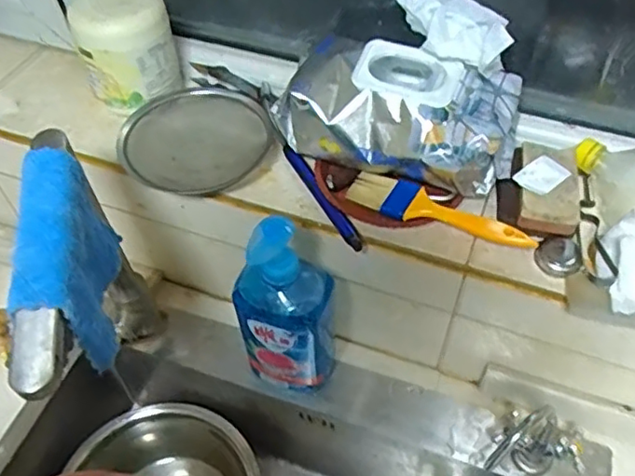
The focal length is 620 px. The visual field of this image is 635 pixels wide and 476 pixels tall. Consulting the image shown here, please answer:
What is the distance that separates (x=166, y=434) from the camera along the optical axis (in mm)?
863

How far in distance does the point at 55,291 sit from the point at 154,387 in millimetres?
539

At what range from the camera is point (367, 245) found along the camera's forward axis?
25.11 inches

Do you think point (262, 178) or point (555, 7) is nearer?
point (262, 178)

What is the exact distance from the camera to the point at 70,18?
2.184ft

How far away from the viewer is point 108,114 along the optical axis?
2.408 ft

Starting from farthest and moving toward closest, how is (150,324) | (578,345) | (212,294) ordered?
(212,294) → (150,324) → (578,345)

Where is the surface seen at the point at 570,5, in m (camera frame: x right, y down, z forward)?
(0.613, -0.565, 1.516)

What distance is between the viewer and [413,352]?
772 millimetres

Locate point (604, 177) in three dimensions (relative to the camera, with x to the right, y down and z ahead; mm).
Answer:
(296, -62, 639)

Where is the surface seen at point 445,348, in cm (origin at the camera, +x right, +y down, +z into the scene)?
(15.4, 13.4, 74.5)

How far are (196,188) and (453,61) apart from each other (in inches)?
11.41

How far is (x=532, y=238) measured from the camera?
0.58 meters

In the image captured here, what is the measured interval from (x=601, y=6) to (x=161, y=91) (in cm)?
125.3

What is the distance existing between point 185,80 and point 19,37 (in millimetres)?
268

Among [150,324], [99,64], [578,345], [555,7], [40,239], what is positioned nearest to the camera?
[40,239]

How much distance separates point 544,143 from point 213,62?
40.4 cm

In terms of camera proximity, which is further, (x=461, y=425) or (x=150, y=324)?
(x=150, y=324)

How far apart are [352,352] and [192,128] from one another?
1.099ft

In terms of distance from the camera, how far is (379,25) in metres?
0.68

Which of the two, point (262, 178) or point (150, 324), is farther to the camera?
point (150, 324)

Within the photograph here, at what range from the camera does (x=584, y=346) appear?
622 mm

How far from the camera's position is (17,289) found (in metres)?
0.45
